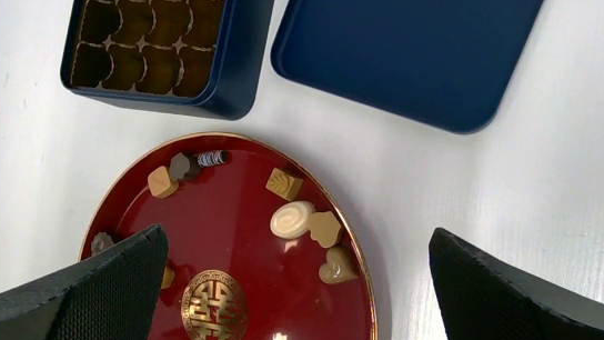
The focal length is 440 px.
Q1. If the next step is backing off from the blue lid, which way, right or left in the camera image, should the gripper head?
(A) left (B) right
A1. (A)

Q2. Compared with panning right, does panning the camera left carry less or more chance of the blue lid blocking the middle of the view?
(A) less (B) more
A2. (A)

